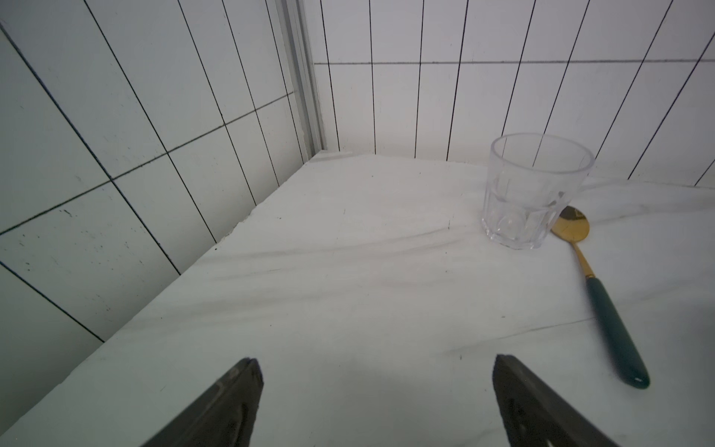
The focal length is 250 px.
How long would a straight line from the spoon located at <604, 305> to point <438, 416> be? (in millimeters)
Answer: 158
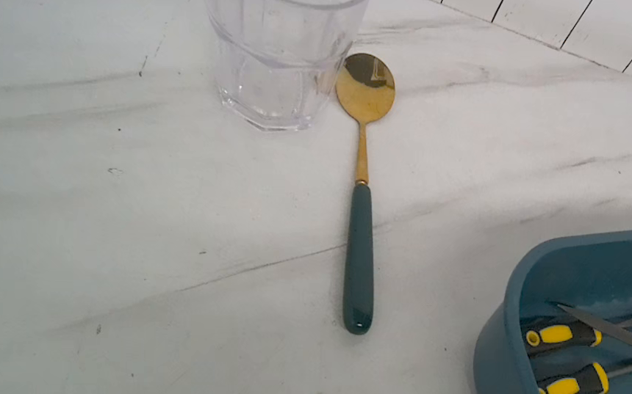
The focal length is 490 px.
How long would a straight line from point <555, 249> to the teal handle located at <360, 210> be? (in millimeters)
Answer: 107
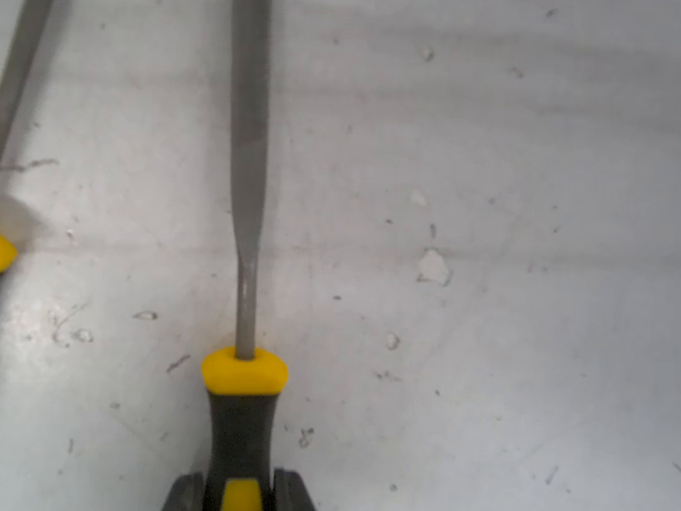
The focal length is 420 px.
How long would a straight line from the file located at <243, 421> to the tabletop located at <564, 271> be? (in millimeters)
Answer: 85
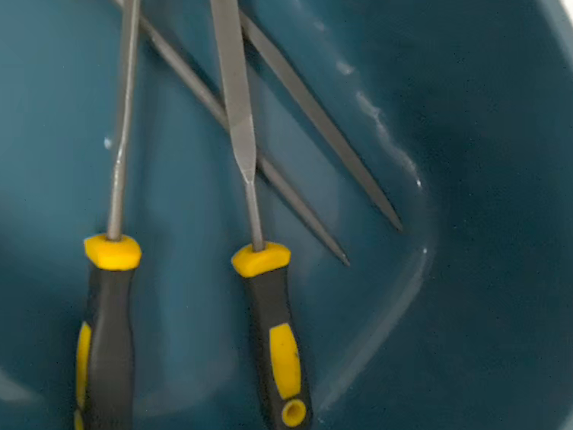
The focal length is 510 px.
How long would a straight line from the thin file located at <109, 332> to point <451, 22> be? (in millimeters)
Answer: 116
